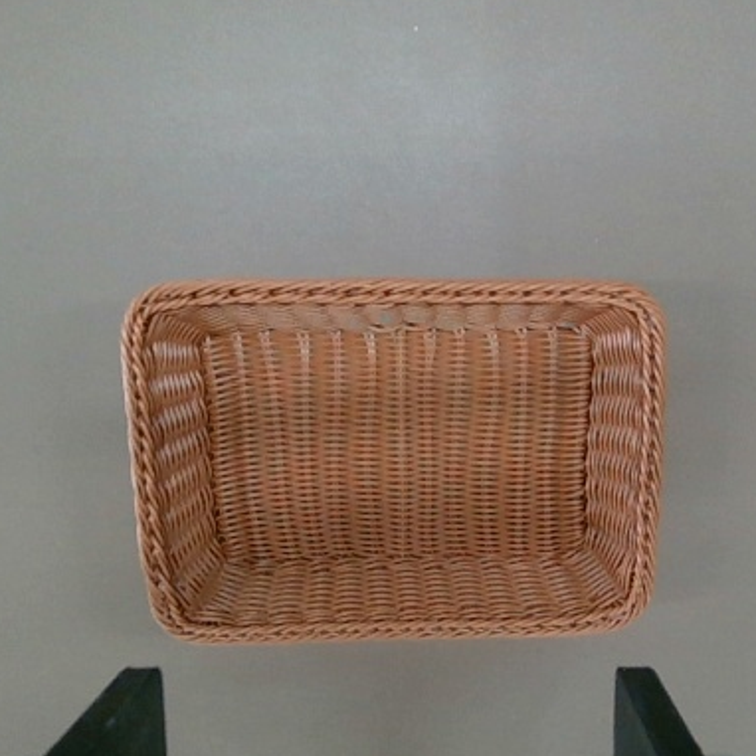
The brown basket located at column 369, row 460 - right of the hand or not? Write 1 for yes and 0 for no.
0
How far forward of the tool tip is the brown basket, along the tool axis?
0.389 m.
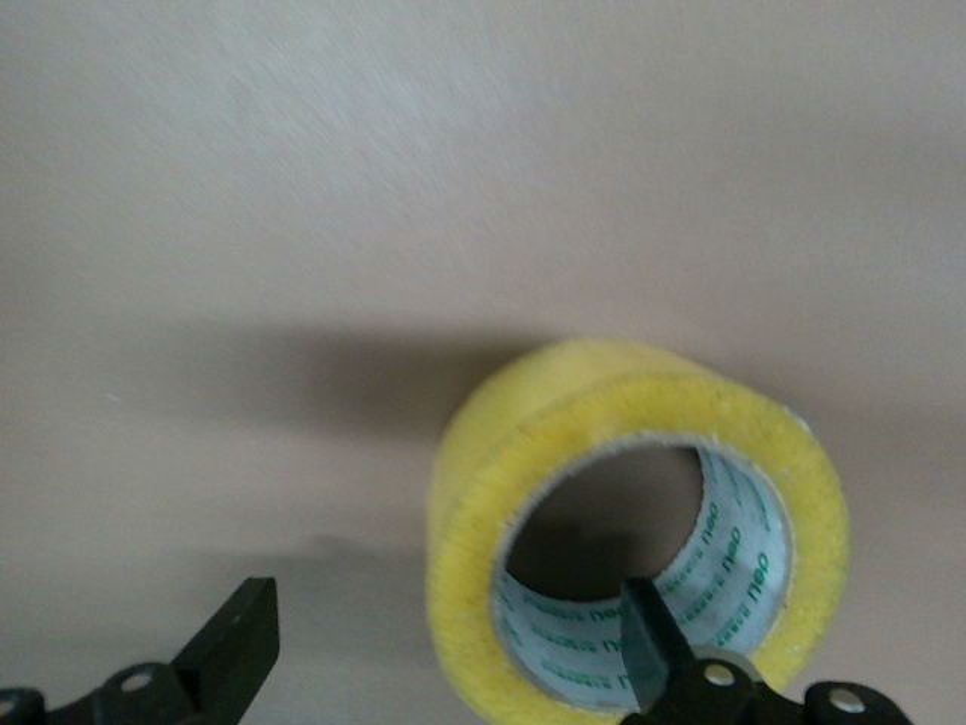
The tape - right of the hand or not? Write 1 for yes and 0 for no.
1
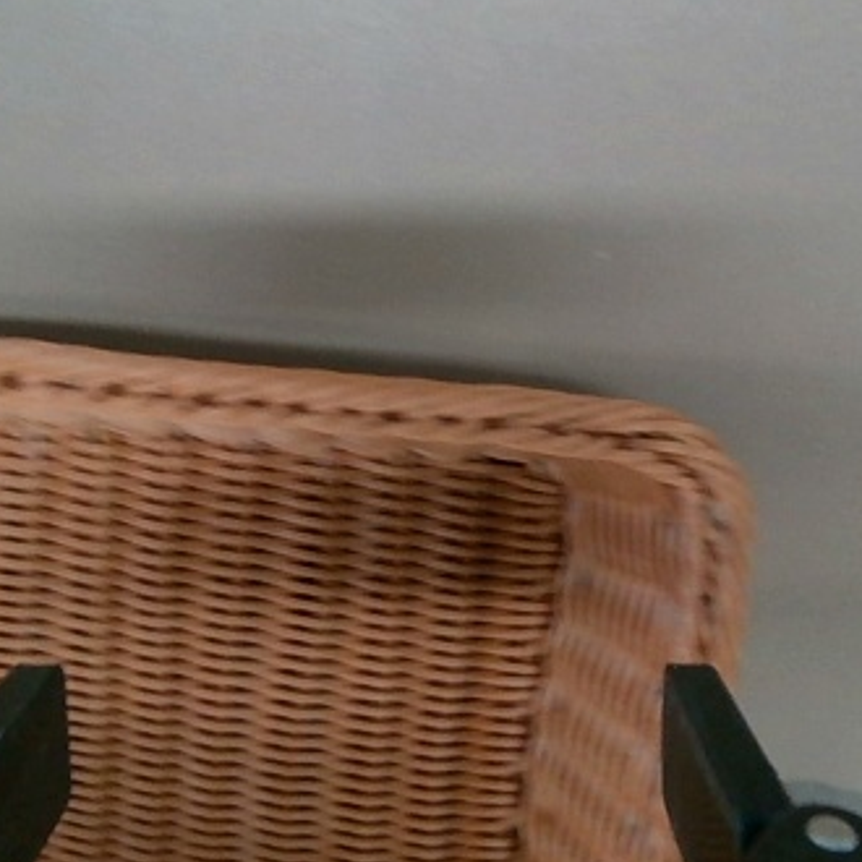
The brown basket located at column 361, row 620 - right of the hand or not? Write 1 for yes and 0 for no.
0
